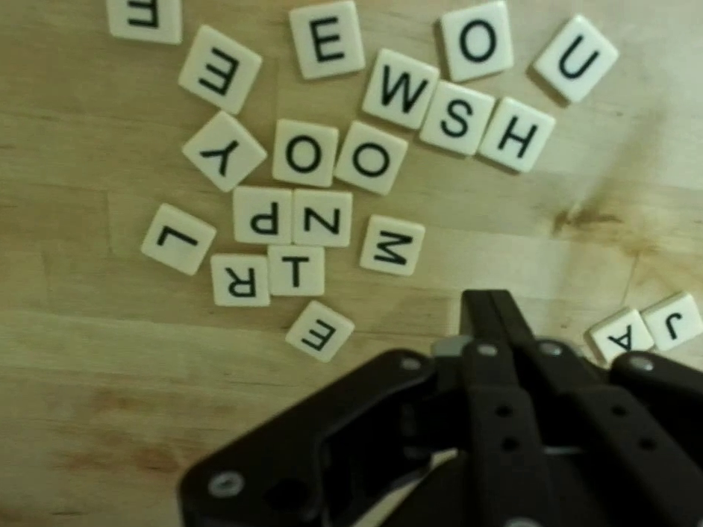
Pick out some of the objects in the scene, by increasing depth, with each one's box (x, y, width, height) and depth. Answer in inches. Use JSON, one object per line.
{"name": "white letter tile", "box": [289, 1, 77, 79], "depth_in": 6.1}
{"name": "white letter tile", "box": [178, 25, 85, 90], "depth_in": 6.2}
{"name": "white letter tile", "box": [440, 1, 74, 81], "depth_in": 6.2}
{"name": "white letter tile", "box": [534, 15, 85, 88], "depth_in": 6.4}
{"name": "white letter tile", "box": [363, 49, 77, 81], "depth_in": 6.4}
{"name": "white letter tile", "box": [182, 111, 85, 82], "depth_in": 6.6}
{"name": "white letter tile", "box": [420, 81, 76, 75], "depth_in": 6.6}
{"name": "white letter tile", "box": [272, 119, 68, 68], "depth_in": 6.6}
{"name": "white letter tile", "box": [479, 97, 76, 76], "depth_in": 6.7}
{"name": "white letter tile", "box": [334, 121, 75, 75], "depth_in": 6.7}
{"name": "white letter tile", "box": [233, 187, 60, 58], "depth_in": 6.9}
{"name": "white letter tile", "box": [293, 190, 60, 58], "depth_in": 7.0}
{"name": "white letter tile", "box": [141, 204, 75, 71], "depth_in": 7.0}
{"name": "white letter tile", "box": [360, 215, 65, 61], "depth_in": 7.2}
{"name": "white letter tile", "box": [268, 246, 57, 50], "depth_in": 7.3}
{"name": "white letter tile", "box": [210, 255, 61, 52], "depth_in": 7.3}
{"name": "white letter tile", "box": [286, 301, 69, 62], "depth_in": 7.7}
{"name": "white letter tile", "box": [589, 308, 65, 56], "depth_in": 8.1}

